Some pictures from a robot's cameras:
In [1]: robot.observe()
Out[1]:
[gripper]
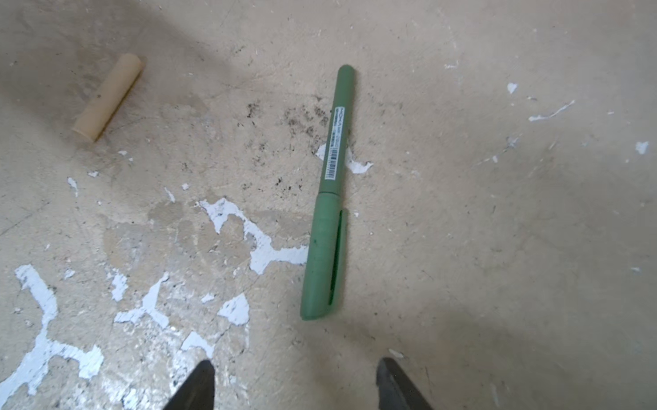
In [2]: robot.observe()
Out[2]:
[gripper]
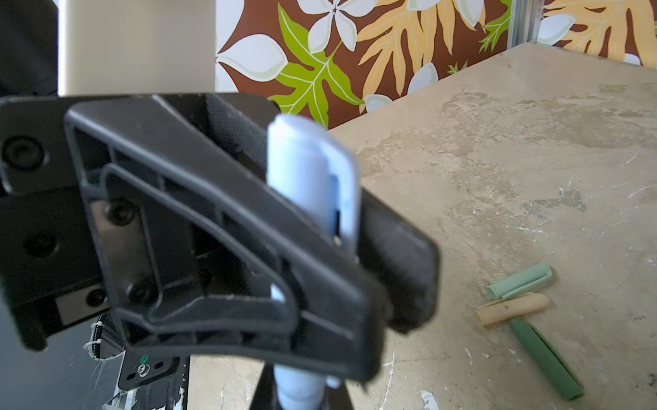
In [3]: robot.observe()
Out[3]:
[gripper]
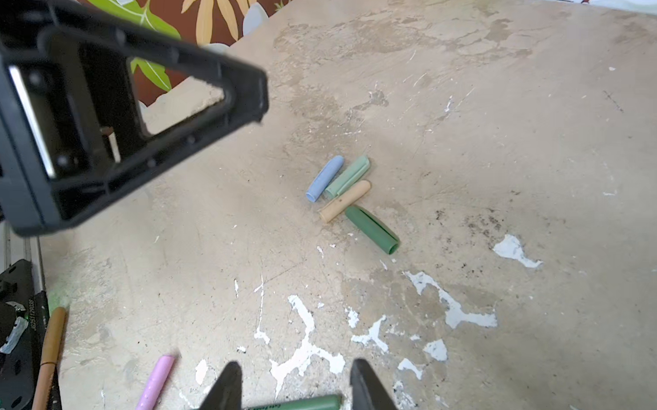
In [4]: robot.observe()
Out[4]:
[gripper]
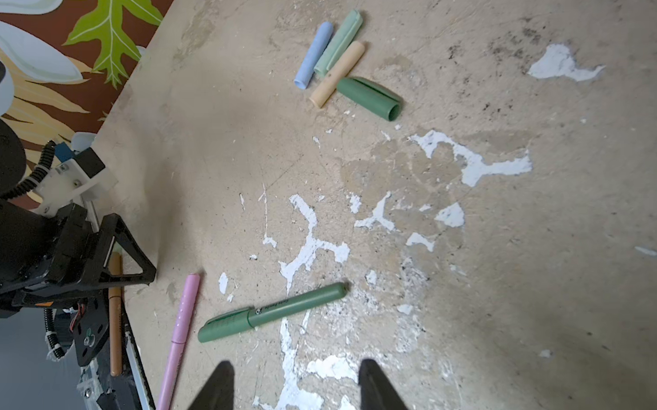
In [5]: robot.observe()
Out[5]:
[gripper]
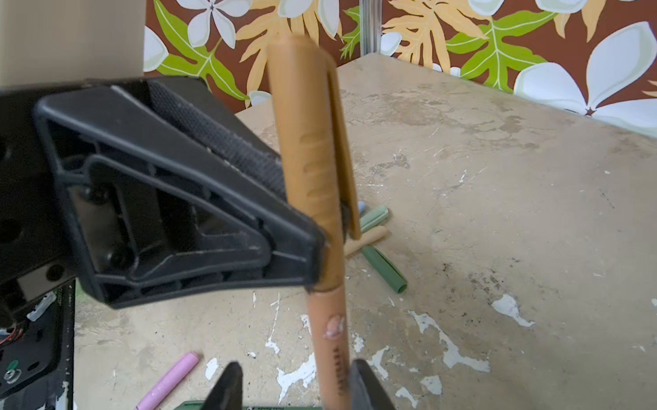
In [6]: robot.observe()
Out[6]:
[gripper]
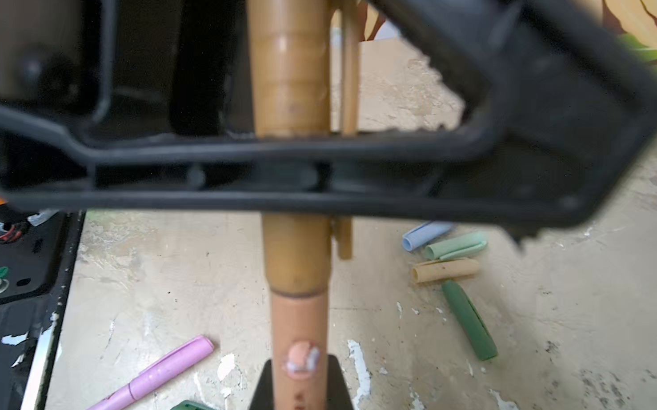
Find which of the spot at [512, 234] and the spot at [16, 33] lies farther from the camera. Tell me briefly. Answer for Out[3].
Farther: the spot at [512, 234]

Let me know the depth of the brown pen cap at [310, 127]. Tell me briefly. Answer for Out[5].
Depth: 6.7 cm.

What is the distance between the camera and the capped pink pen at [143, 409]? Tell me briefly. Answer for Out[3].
Close to 22.7 cm.

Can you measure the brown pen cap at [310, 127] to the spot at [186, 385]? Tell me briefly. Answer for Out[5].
Somewhere around 28.5 cm.

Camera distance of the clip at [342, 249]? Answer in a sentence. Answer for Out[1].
That's 15.6 cm.

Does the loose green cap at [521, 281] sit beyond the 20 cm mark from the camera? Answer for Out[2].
Yes

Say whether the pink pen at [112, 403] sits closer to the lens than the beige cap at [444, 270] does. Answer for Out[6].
Yes

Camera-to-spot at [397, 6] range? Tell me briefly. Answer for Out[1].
Estimated at 21.1 cm.

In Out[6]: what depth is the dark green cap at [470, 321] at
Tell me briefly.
Estimated at 24.6 cm.

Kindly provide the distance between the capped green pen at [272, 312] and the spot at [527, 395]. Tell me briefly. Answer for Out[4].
Approximately 14.7 cm.

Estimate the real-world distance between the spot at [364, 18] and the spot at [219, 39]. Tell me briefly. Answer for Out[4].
~21.1 cm

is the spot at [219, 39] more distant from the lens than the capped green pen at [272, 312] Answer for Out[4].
Yes

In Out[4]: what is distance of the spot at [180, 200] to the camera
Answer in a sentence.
I'd say 32.4 cm.

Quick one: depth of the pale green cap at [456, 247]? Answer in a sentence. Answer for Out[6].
That's 28.7 cm.

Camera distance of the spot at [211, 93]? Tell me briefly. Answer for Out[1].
Estimated at 18.2 cm.

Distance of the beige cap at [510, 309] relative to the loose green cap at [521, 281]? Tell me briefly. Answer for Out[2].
Around 3.0 cm.

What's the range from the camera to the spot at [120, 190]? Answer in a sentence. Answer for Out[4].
Its depth is about 40.2 cm.

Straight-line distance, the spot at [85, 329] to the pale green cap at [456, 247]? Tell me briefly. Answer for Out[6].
Just about 32.2 cm.

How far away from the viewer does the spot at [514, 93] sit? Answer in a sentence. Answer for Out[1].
It's 19.3 cm away.

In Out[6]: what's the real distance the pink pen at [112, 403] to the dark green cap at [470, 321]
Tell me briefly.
About 26.4 cm apart.

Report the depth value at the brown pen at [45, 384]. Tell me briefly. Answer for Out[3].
Looks like 25.5 cm.

